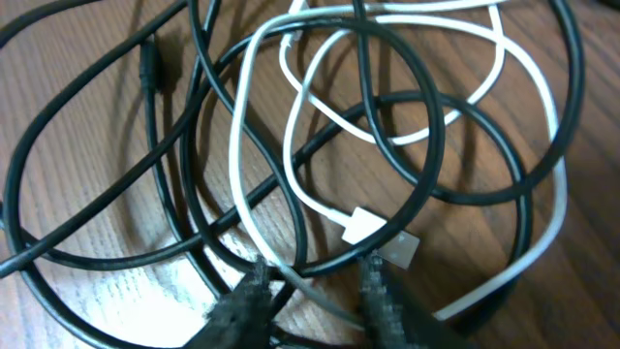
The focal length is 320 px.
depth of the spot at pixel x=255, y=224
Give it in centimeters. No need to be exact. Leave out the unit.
13
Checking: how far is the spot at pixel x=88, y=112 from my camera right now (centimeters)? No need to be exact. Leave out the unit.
16
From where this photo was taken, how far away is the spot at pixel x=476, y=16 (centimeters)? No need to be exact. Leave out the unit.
13
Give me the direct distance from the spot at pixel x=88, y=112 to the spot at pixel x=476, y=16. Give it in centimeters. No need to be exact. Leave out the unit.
19
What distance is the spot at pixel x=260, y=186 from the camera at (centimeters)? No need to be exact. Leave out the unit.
13
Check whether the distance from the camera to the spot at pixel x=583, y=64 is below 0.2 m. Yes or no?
Yes
